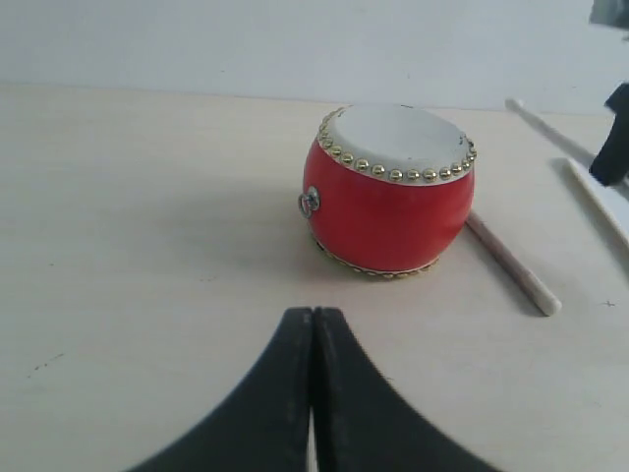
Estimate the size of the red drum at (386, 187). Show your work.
Physical size ≈ 14.6 cm
Endpoints: (371, 273), (402, 106)
Size in the image = √((402 − 371)² + (273 − 106)²) = 170 px
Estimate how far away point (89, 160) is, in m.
0.505
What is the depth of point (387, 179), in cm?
33.9
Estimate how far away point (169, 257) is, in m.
0.396
